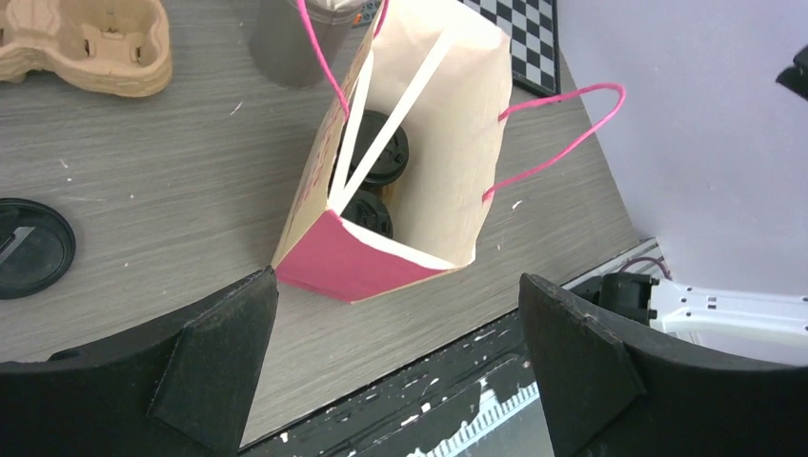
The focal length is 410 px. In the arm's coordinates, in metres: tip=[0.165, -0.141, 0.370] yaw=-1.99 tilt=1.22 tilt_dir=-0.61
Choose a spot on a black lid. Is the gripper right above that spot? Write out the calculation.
Black lid: pixel (37, 238)
Going straight down, the gripper lands at: (252, 333)
Gap right in the picture ≈ -0.203 m
Gap up in the picture ≈ 0.080 m
Picture right, in the arm's axes = (cos(yaw), sin(yaw)) = (cos(-1.99), sin(-1.99)) = (-0.407, -0.913)
Picture up, in the arm's axes = (-sin(yaw), cos(yaw)) = (0.913, -0.407)
Move = gap right · picture right + gap up · picture up = -0.203 · (-0.407, -0.913) + 0.080 · (0.913, -0.407) = (0.156, 0.153) m
Target = tip + move = (0.165, -0.141) + (0.156, 0.153) = (0.321, 0.012) m
Length of the move = √(0.156² + 0.153²) = 0.219 m
Lined up (within 0.02 m)? 0.219 ≥ 0.02, so no
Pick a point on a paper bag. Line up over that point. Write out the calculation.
Paper bag: pixel (428, 76)
Going straight down, the gripper lands at: (252, 333)
Gap right in the picture ≈ 0.091 m
Gap up in the picture ≈ 0.208 m
Picture right, in the arm's axes = (cos(yaw), sin(yaw)) = (cos(-1.99), sin(-1.99)) = (-0.407, -0.913)
Picture up, in the arm's axes = (-sin(yaw), cos(yaw)) = (0.913, -0.407)
Move = gap right · picture right + gap up · picture up = 0.091 · (-0.407, -0.913) + 0.208 · (0.913, -0.407) = (0.153, -0.168) m
Target = tip + move = (0.165, -0.141) + (0.153, -0.168) = (0.318, -0.309) m
Length of the move = √(0.153² + (-0.168)²) = 0.227 m
Already lined up (within 0.02 m)? 0.227 ≥ 0.02, so no
